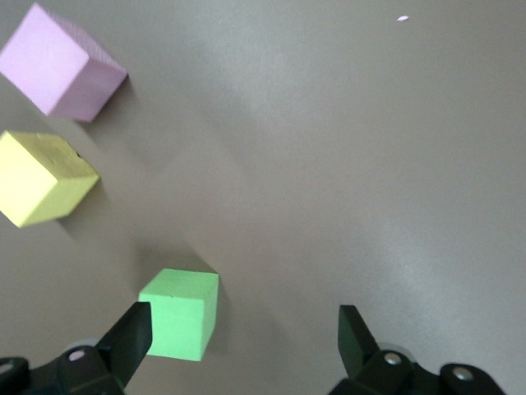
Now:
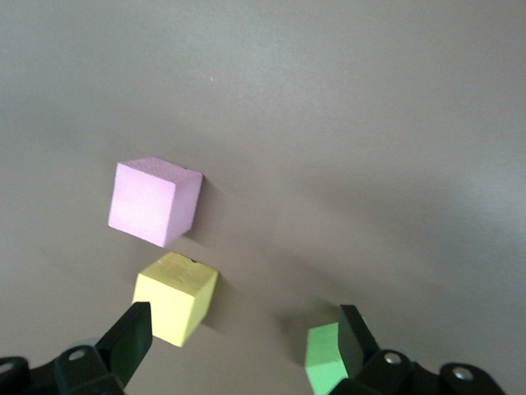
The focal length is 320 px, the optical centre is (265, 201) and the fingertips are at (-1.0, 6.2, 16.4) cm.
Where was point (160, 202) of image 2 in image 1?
[64, 67]
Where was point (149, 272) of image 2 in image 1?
[20, 137]
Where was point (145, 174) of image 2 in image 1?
[60, 32]
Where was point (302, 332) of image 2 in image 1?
[155, 268]
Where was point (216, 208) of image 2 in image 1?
[126, 113]
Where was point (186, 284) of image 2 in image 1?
[57, 167]
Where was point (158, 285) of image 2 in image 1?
[24, 153]
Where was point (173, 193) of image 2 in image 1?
[82, 65]
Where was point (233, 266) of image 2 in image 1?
[118, 177]
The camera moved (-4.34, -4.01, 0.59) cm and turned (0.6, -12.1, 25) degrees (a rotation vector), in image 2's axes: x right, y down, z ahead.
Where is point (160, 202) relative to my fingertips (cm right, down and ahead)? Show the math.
Match in image 1: (64, 67)
Lens distortion: small
With the camera's turn undone = (64, 67) rotated by (-0.6, 12.1, -25) degrees = (116, 158)
Parallax in x = 116 - 160 = -44 px
Pixels from centre = 116 - 265 = -149 px
Depth = (focal length * move right - pixels from centre * move ahead) / parallax = (320 * (-4.34) - (-149) * 0.59) / (-44) = (-1388.8 - (-87.91)) / (-44) = -1300.89 / (-44) = 29.6 cm
Right of the camera = (x - centre x) * depth / focal length = (160 - 265) * 29.6 / 320 = -9.7 cm
Down from the camera = (y - centre y) * depth / focal length = (202 - 201) * 29.6 / 320 = 0.1 cm
From the fingertips = (right, down, depth) - fingertips = (-9.7, 0.1, 29.6) - (-1.0, 6.2, 16.4) = (-8.7, -6.1, 13.2) cm
Between the fingers? no
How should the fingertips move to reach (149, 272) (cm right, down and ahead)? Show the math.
Match in image 1: (20, 137)
Lens distortion: small
With the camera's turn undone = (20, 137) rotated by (-0.6, 12.1, -25) degrees = (109, 231)
Parallax in y = 231 - 272 = -41 px
Pixels from centre = 231 - 201 = 30 px
Depth = (focal length * move down - pixels from centre * move ahead) / parallax = (320 * (-4.01) - 30 * 0.59) / (-41) = (-1283.2 - 17.7) / (-41) = -1300.9 / (-41) = 31.7 cm
Right of the camera ~ -11.5 cm
Down from the camera ~ 7.2 cm
From the fingertips = (right, down, depth) - fingertips = (-11.5, 7.2, 31.7) - (-1.0, 6.2, 16.4) = (-10.5, 1.0, 15.3) cm
Between the fingers? no
